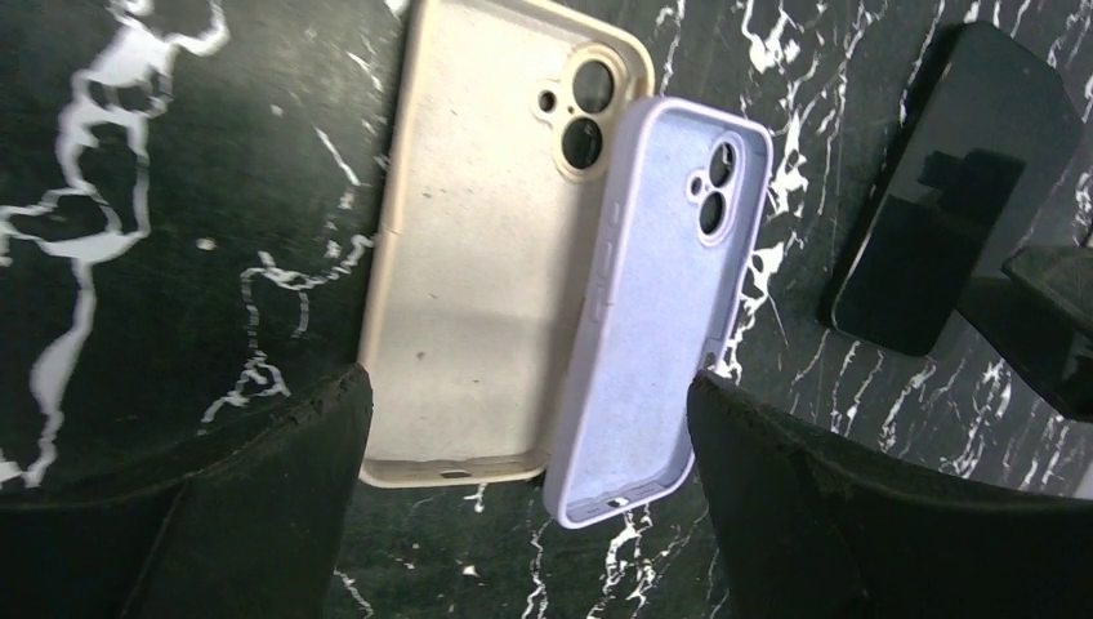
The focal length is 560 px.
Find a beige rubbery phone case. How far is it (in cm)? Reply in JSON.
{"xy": [490, 258], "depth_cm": 17.7}
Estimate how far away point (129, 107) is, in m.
0.129
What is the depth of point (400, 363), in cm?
17.5
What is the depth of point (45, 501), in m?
0.060
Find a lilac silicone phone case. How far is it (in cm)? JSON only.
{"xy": [657, 310], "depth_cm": 20.5}
